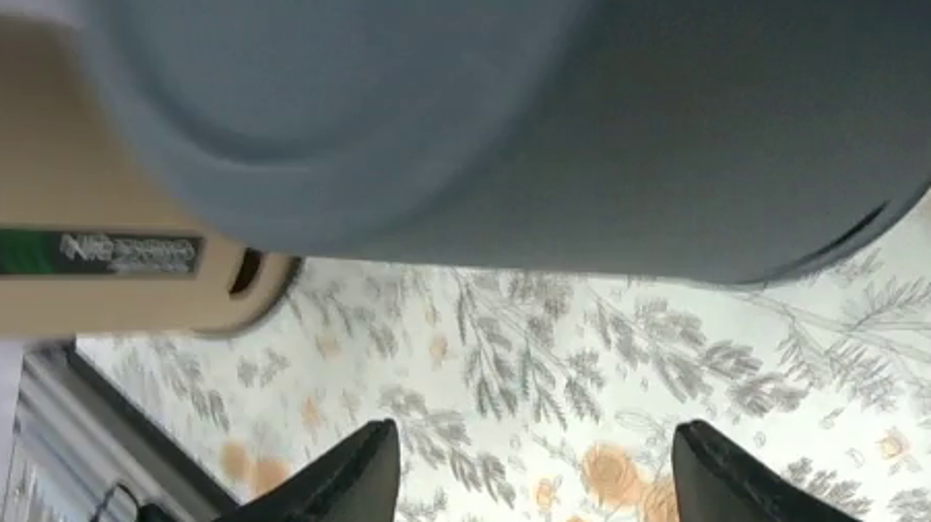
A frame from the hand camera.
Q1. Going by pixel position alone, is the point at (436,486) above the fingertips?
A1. no

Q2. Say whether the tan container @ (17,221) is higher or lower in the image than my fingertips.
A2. higher

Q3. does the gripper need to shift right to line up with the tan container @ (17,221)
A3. no

